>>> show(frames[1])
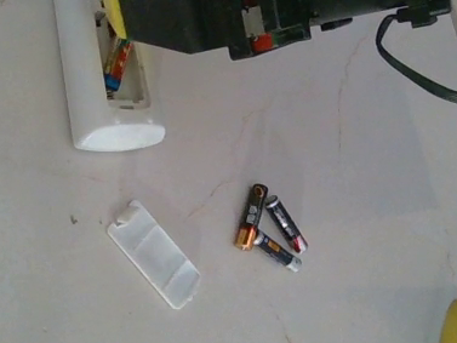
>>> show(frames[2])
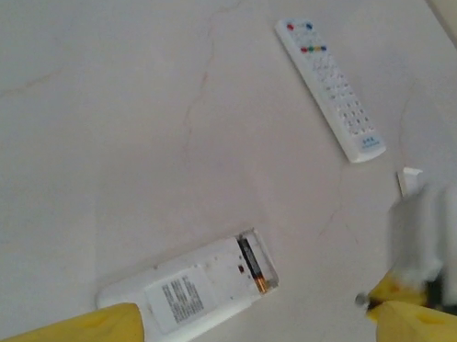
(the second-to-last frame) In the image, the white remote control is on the left.
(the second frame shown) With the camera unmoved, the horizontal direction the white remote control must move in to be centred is left.
